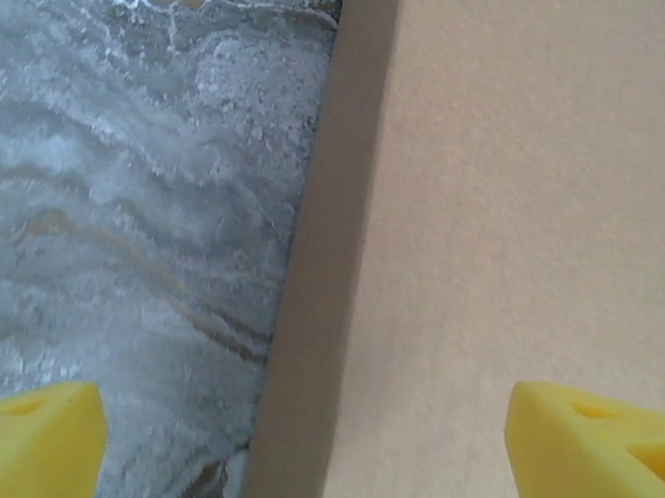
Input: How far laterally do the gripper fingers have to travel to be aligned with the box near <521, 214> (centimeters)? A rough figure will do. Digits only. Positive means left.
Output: -6
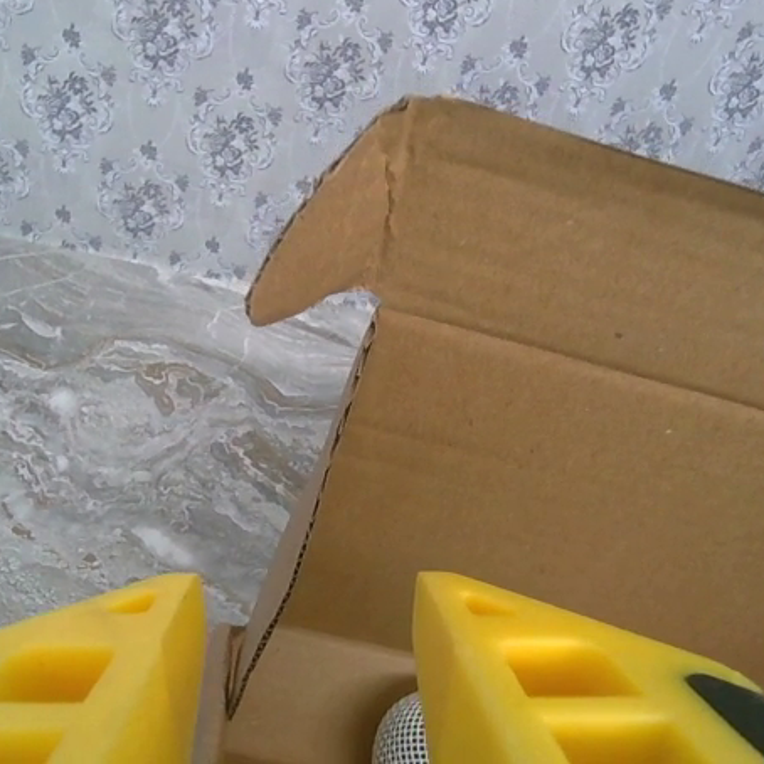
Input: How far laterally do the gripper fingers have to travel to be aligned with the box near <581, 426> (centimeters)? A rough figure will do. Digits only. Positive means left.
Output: -7
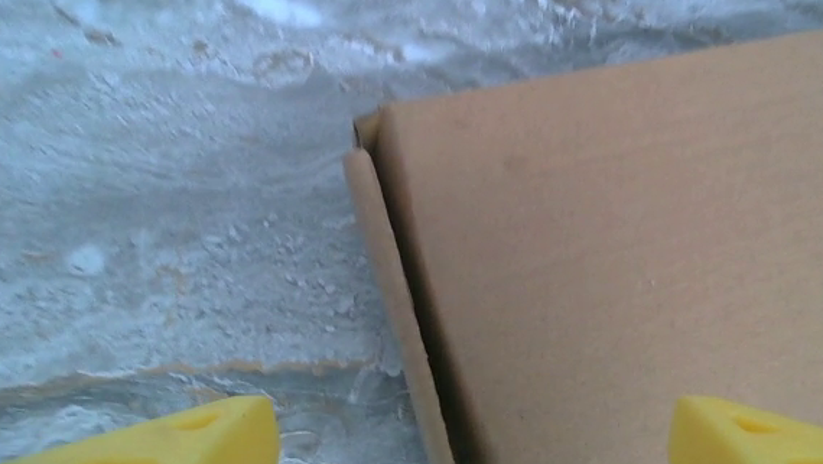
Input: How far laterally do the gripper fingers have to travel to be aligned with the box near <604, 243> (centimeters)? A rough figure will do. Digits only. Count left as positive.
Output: -4
